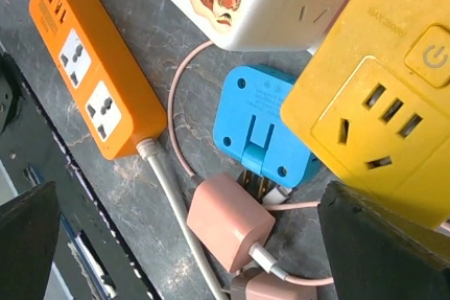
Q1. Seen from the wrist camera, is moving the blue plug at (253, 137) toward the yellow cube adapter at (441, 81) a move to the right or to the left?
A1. right

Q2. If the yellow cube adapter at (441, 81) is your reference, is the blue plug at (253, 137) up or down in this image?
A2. down

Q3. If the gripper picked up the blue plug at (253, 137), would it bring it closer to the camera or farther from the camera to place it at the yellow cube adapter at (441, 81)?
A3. closer

